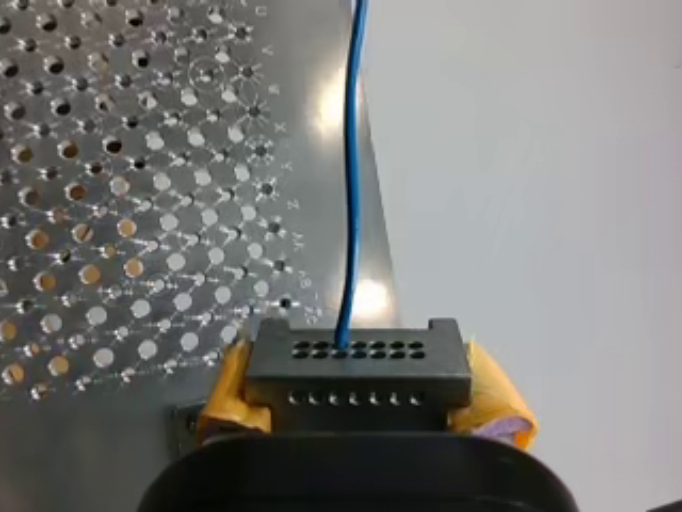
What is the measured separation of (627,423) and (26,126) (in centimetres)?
38.4

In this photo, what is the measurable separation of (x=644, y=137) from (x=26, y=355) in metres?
0.377

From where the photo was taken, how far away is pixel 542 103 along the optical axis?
1.286ft

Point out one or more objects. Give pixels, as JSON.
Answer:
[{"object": "connector", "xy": [354, 370]}]

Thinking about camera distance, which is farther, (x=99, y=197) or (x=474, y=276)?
(x=474, y=276)

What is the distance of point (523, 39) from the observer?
38.7 cm

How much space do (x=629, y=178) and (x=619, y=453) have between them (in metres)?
0.175

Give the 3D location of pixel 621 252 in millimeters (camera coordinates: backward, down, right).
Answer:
(-406, -2, 178)

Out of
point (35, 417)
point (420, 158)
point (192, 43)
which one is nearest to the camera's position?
point (35, 417)

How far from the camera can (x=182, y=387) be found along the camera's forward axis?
1.035 feet

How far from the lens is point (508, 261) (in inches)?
15.23

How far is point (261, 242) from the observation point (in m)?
0.329

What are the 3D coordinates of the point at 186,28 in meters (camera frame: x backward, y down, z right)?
(-0.325, -0.113, -0.077)

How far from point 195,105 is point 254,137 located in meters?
0.033

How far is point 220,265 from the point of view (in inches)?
12.72

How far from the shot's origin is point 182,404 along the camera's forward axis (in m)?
0.315

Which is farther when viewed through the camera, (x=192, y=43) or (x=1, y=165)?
(x=192, y=43)

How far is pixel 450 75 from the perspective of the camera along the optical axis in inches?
14.75
